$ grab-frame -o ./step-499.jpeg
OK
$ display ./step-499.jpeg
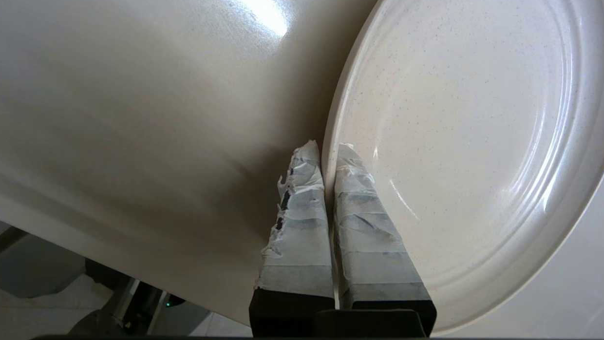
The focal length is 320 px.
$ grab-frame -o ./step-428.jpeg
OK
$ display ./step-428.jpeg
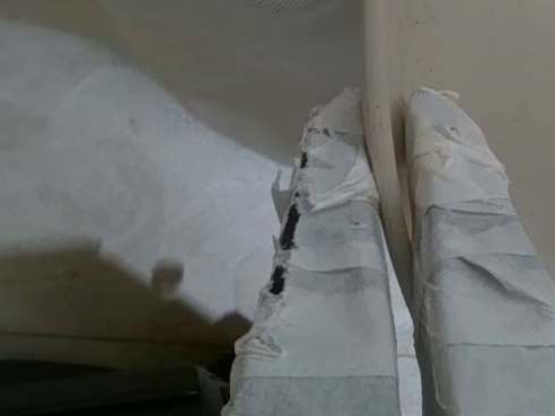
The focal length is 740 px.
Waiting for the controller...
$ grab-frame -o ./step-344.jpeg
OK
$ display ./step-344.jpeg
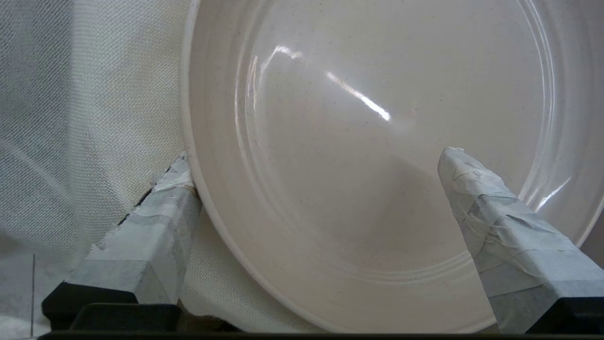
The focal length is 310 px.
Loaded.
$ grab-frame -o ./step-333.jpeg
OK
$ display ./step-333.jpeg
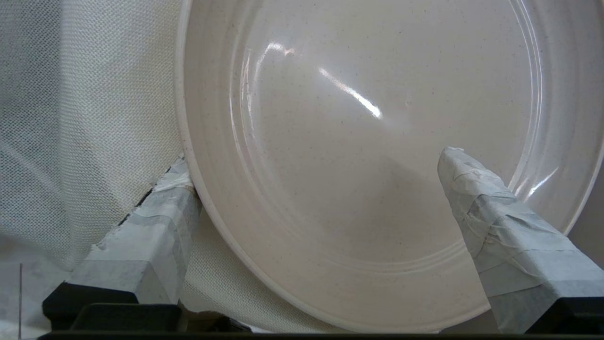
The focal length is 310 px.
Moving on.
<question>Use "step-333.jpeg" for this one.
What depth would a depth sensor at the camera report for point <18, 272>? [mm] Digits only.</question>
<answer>497</answer>
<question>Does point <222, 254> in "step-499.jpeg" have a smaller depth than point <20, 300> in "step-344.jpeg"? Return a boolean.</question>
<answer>True</answer>
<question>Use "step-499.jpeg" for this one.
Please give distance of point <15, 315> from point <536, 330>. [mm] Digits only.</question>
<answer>1255</answer>
